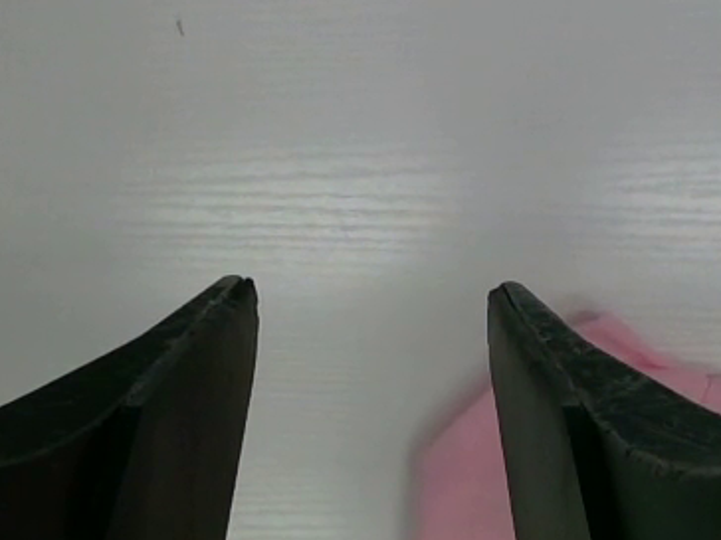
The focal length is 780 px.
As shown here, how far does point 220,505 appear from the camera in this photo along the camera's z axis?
124 mm

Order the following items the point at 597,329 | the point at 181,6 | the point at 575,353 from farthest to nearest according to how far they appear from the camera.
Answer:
the point at 181,6, the point at 597,329, the point at 575,353

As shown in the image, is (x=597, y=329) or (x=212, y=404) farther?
(x=597, y=329)

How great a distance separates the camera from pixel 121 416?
0.279ft

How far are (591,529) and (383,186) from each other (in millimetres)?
237

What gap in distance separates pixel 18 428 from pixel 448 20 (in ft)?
0.818

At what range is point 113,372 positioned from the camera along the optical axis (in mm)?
99

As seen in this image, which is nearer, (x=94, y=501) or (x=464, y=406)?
(x=94, y=501)

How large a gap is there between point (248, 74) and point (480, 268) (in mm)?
118

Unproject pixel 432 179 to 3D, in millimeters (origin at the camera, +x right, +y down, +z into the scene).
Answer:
(28, -35, 296)

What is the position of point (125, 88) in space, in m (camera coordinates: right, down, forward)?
(-0.093, -0.073, 0.308)

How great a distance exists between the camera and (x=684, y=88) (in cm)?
28.4

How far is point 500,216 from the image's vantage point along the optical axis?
0.294m

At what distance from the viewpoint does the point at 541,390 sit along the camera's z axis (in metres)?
0.091

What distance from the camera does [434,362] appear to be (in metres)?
0.299

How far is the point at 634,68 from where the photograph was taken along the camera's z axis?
11.25 inches

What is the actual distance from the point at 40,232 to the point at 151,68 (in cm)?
7.9

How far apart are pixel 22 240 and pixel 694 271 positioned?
26.2cm

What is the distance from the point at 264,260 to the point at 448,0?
12.4cm

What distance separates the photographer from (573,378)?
93 mm

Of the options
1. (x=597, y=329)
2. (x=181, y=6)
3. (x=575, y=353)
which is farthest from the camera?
(x=181, y=6)

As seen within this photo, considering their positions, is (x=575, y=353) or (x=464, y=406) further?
(x=464, y=406)

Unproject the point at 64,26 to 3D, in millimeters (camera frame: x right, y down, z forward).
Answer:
(-119, -98, 310)
